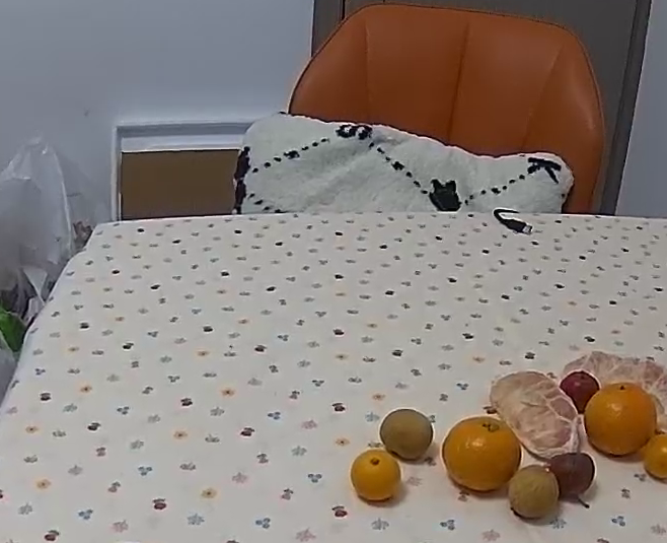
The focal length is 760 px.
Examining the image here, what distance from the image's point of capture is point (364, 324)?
51.6 centimetres

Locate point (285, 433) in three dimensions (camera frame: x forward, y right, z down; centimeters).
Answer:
(40.4, -2.7, 8.8)

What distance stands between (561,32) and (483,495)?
2.982 ft

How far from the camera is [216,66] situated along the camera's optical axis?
5.907 ft

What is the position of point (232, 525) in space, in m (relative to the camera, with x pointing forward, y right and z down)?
(0.338, -0.049, 0.118)

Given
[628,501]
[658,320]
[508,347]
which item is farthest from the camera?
[658,320]

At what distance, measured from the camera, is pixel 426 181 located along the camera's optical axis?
1.045 meters

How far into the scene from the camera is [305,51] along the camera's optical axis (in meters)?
1.812

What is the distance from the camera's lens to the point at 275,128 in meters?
1.082

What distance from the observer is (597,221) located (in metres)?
0.729

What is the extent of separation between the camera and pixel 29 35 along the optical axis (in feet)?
5.563

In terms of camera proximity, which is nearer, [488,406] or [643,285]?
[488,406]

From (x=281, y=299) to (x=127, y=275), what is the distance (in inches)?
5.07

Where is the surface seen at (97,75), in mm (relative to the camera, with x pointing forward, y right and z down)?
(1765, -584, -492)

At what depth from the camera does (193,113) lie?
72.51 inches

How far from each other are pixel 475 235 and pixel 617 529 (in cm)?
36.8

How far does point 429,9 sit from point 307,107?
264 mm

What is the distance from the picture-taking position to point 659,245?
0.682 meters

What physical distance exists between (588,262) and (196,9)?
1.384 m

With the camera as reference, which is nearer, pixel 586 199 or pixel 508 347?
pixel 508 347

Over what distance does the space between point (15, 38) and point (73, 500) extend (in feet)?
5.423

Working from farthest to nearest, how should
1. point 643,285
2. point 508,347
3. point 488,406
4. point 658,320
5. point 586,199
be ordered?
point 586,199, point 643,285, point 658,320, point 508,347, point 488,406

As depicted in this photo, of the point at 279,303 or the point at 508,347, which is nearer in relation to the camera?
the point at 508,347
